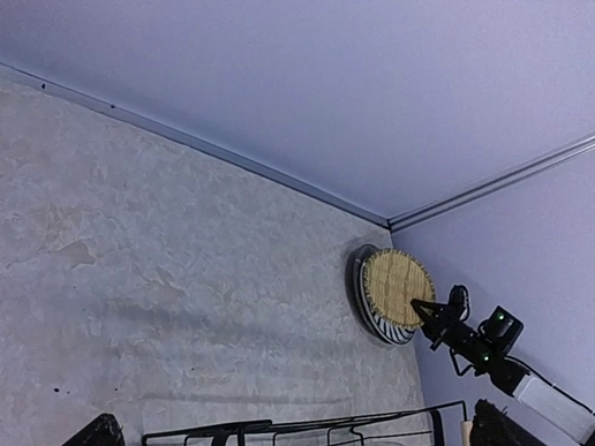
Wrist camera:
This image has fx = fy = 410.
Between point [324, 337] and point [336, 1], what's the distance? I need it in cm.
Best guess: 50.1 centimetres.
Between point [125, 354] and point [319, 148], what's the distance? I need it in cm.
Best guess: 47.2 centimetres.
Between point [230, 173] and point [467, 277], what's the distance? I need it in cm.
Best guess: 65.1 centimetres.
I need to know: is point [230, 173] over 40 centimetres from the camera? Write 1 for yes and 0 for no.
1
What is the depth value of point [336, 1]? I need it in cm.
About 41.5 centimetres.
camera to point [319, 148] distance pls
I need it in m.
0.704 metres or so.
